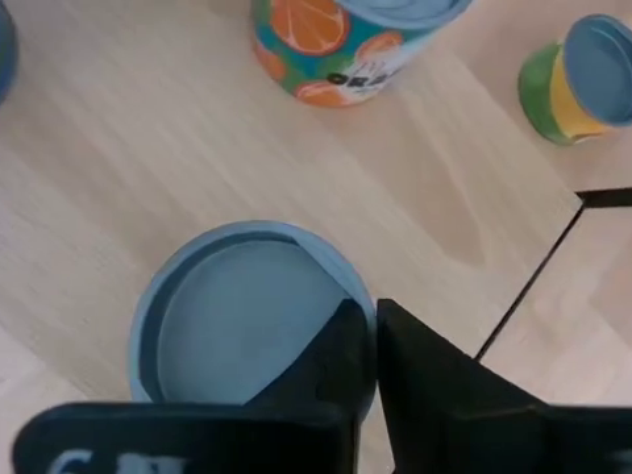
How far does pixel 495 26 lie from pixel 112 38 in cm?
21.6

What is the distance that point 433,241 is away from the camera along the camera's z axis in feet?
0.600

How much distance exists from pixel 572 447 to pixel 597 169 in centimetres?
28.8

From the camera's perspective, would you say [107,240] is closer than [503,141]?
Yes

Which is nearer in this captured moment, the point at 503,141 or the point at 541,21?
the point at 503,141

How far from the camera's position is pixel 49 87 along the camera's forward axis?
0.150 m

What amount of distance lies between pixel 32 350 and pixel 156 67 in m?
0.108

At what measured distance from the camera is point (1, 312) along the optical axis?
0.141 m

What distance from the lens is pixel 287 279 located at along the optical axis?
0.116 m

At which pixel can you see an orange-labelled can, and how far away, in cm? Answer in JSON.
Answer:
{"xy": [349, 53], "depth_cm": 13.0}

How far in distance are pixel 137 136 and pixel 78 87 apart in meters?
0.026

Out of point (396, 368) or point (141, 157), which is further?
point (141, 157)

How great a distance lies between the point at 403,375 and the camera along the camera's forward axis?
7.6 cm

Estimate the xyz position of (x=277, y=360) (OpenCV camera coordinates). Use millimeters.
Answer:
(-10, 33, 114)

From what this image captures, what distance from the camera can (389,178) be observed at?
180 mm

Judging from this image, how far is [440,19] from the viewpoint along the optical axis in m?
0.121

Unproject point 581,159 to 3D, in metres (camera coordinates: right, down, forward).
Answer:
(0.168, -0.049, 0.264)

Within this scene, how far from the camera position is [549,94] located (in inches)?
9.31
